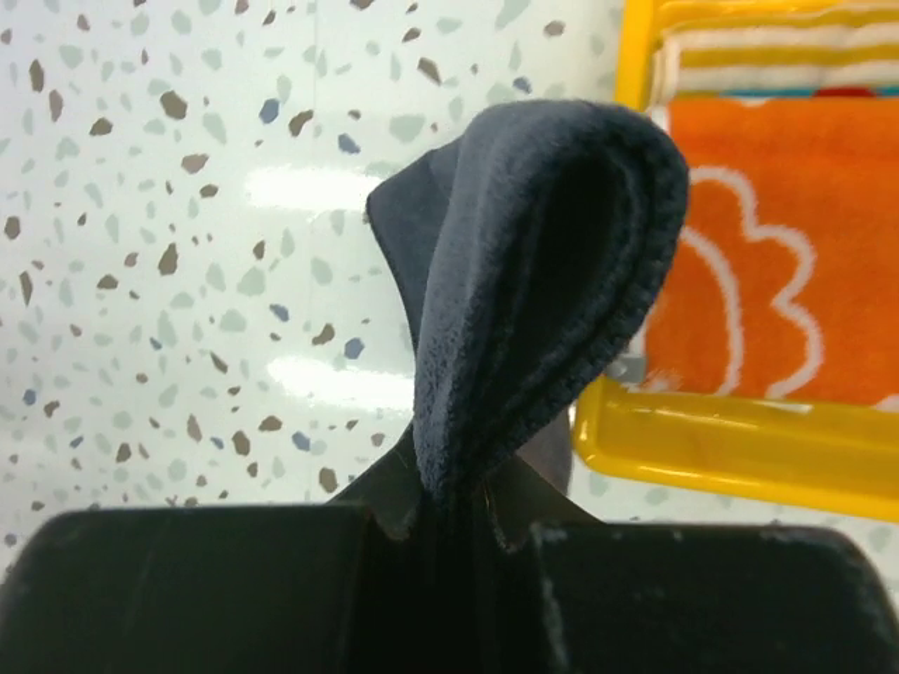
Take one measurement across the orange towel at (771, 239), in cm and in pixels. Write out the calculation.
Actual span ≈ 12.3 cm
Edges: (771, 101), (771, 398)
Span in pixels = 398 - 101 = 297 px
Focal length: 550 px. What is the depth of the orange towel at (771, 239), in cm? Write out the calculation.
Distance from the camera = focal length * actual span / span in pixels = 550 * 12.3 / 297 = 22.8 cm
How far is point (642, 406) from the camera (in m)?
0.296
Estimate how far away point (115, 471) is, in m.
0.436
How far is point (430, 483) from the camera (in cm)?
8.7
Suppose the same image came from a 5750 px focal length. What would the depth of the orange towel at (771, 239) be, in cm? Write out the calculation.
Distance from the camera = focal length * actual span / span in pixels = 5750 * 12.3 / 297 = 238.1 cm
